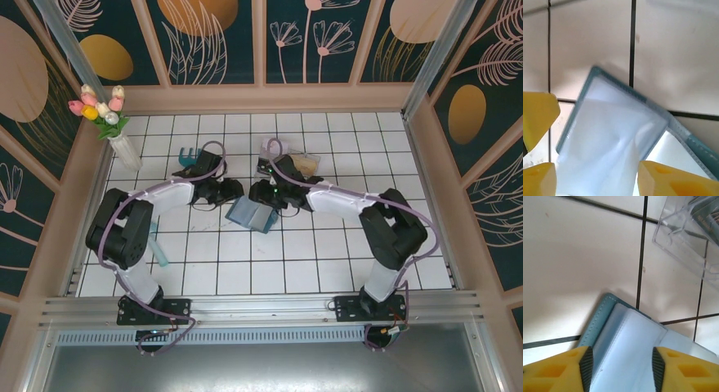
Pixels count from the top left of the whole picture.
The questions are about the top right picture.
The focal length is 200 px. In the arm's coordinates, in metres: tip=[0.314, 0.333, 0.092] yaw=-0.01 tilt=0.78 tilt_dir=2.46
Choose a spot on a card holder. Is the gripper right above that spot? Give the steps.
Card holder: pixel (613, 136)
Where the gripper would land: (652, 143)
Offset right in the picture ≈ -0.032 m
Offset up in the picture ≈ 0.003 m
Picture right, in the arm's axes = (cos(yaw), sin(yaw)) = (cos(-0.01), sin(-0.01)) = (1.000, -0.010)
Picture up, in the arm's axes = (-sin(yaw), cos(yaw)) = (0.010, 1.000)
Move = offset right · picture right + offset up · picture up = -0.032 · (1.000, -0.010) + 0.003 · (0.010, 1.000) = (-0.032, 0.003) m
Target = tip + move = (0.314, 0.333) + (-0.032, 0.003) = (0.282, 0.336) m
Length of the move = √((-0.032)² + 0.003²) = 0.032 m
Lined up (within 0.02 m)? 0.032 ≥ 0.02, so no
